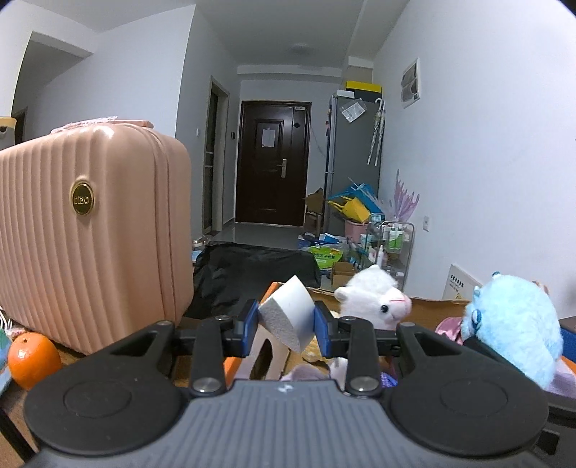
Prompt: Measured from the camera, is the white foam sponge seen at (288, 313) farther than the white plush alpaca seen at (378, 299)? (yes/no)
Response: No

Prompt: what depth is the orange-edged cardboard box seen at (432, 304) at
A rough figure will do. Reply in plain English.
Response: The z-distance from the camera to the orange-edged cardboard box seen at (432, 304) is 29 cm.

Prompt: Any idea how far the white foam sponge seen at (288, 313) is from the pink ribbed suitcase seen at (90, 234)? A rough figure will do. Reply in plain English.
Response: A string stretched from the white foam sponge seen at (288, 313) to the pink ribbed suitcase seen at (90, 234) would measure 16 cm.

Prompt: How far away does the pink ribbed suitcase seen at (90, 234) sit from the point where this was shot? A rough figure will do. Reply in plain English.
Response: Seen from the camera, the pink ribbed suitcase seen at (90, 234) lies at a depth of 17 cm.

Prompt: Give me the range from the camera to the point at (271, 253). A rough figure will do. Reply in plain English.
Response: In camera coordinates, the point at (271, 253) has a depth of 105 cm.

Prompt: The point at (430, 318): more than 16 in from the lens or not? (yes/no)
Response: No

